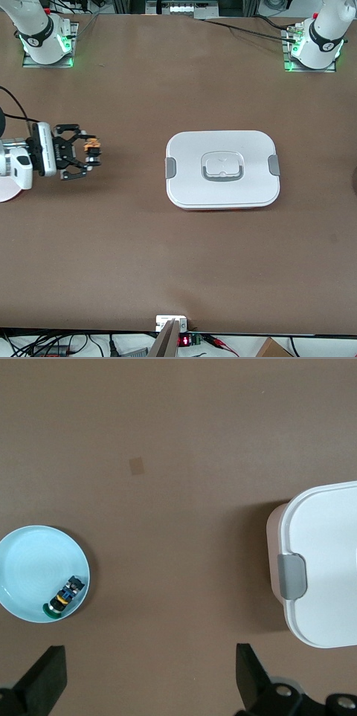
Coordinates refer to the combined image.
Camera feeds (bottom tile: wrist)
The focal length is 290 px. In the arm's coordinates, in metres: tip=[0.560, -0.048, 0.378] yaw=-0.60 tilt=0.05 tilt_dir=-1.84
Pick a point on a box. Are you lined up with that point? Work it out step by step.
Box: at (346, 575)
Spot straight below the gripper: (163, 547)
Gap right in the image ≈ 0.259 m
Gap up in the image ≈ -0.021 m
Image right, in the arm's axes = (cos(yaw), sin(yaw)) = (cos(-0.60), sin(-0.60)) = (0.825, -0.565)
Image up, in the arm's axes = (-sin(yaw), cos(yaw)) = (0.565, 0.825)
Move = gap right × image right + gap up × image up = 0.259 × (0.825, -0.565) + (-0.021) × (0.565, 0.825) = (0.202, -0.164) m
Goal = tip + move = (0.560, -0.048) + (0.202, -0.164) = (0.762, -0.212) m
Distance to move = √(0.202² + (-0.164)²) = 0.260 m
Lined up (within 0.02 m)? 0.260 ≥ 0.02, so no
